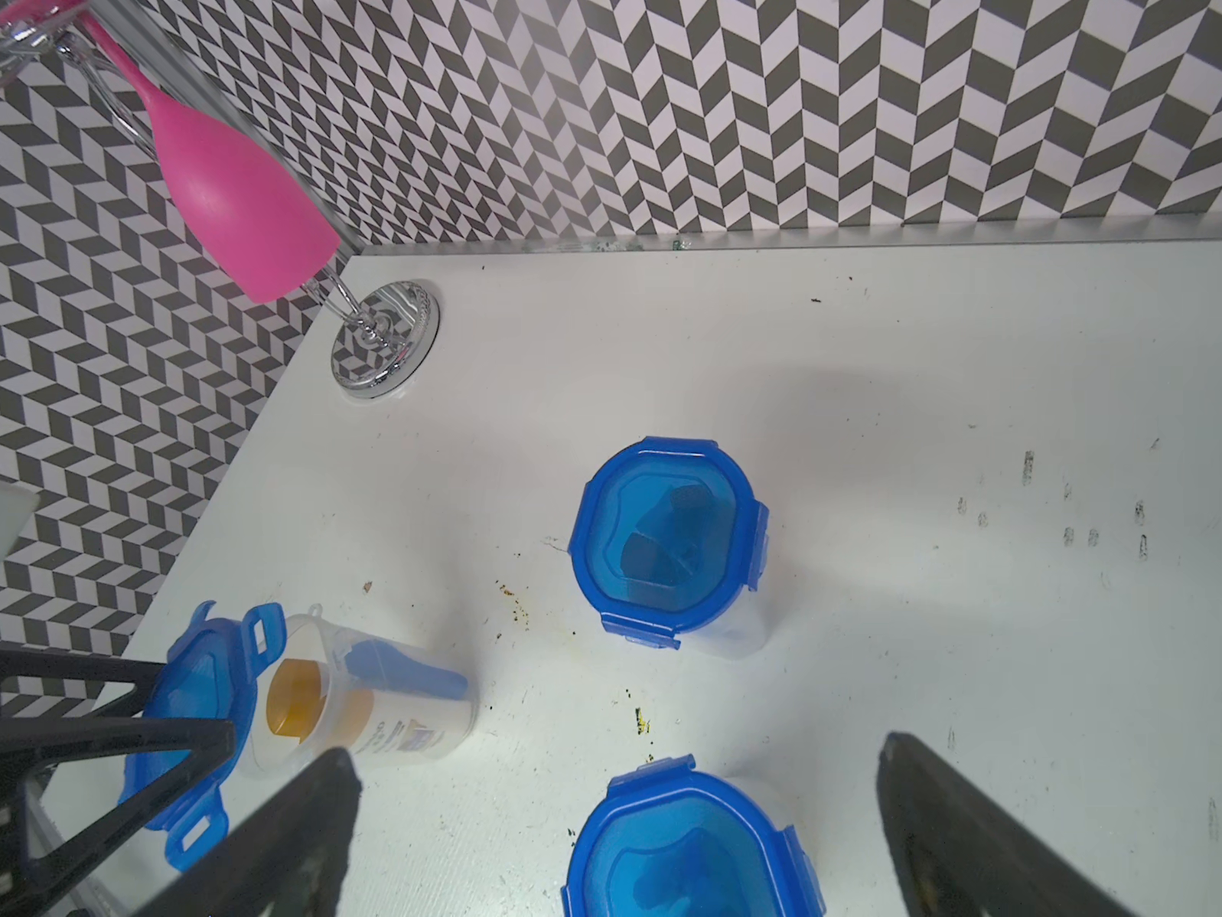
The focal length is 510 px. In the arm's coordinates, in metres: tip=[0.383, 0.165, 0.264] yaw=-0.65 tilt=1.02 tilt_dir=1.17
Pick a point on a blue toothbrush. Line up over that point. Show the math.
Blue toothbrush: pixel (400, 673)
Where the gripper would land: (701, 780)
Offset right in the image ≈ -0.195 m
Offset up in the image ≈ 0.054 m
Image right, in the arm's axes = (cos(yaw), sin(yaw)) = (cos(-0.65), sin(-0.65)) = (0.796, -0.605)
Image up, in the arm's axes = (-sin(yaw), cos(yaw)) = (0.605, 0.796)
Move = offset right × image right + offset up × image up = -0.195 × (0.796, -0.605) + 0.054 × (0.605, 0.796) = (-0.123, 0.161) m
New position = tip + move = (0.383, 0.165) + (-0.123, 0.161) = (0.260, 0.326) m
Distance to move = √((-0.123)² + 0.161²) = 0.203 m
Lined up already (within 0.02 m)? 0.203 ≥ 0.02, so no
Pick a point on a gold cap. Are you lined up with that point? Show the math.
Gold cap: pixel (298, 702)
Where the gripper would land: (701, 780)
Offset right in the image ≈ -0.247 m
Offset up in the image ≈ 0.038 m
Image right, in the arm's axes = (cos(yaw), sin(yaw)) = (cos(-0.65), sin(-0.65)) = (0.796, -0.605)
Image up, in the arm's axes = (-sin(yaw), cos(yaw)) = (0.605, 0.796)
Move = offset right × image right + offset up × image up = -0.247 × (0.796, -0.605) + 0.038 × (0.605, 0.796) = (-0.174, 0.180) m
New position = tip + move = (0.383, 0.165) + (-0.174, 0.180) = (0.209, 0.345) m
Distance to move = √((-0.174)² + 0.180²) = 0.250 m
Lined up (within 0.02 m)? 0.250 ≥ 0.02, so no
